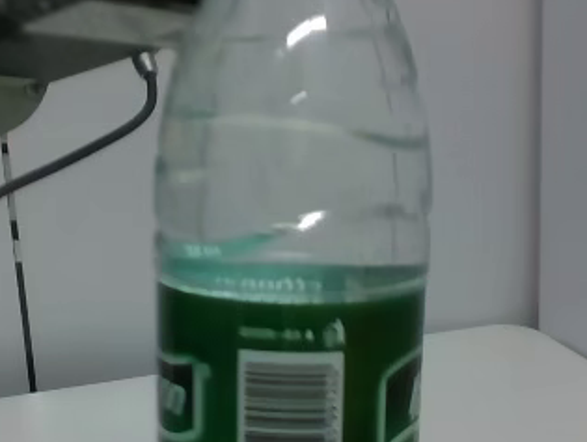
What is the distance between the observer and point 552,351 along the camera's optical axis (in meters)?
0.77

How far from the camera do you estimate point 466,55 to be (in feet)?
2.52

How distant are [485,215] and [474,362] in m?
0.11

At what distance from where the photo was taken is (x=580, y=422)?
2.155 feet

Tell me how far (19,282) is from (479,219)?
320mm

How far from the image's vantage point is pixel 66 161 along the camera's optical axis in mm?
712

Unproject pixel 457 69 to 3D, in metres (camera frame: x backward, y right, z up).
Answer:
(-0.768, 0.109, 0.101)

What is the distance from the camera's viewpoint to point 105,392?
0.72 metres

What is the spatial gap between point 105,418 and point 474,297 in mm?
289

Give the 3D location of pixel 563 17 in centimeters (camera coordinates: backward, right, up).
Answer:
(-74.3, 17.2, 12.9)

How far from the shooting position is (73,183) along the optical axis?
0.73 m

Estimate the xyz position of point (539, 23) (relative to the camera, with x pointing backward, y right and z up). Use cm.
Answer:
(-77.8, 16.4, 13.2)

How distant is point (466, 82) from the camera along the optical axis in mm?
772

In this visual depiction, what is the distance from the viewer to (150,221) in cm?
74.9

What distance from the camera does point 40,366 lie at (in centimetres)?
75.0

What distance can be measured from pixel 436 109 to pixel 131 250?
0.744 ft

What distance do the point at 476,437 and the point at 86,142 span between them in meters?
0.30
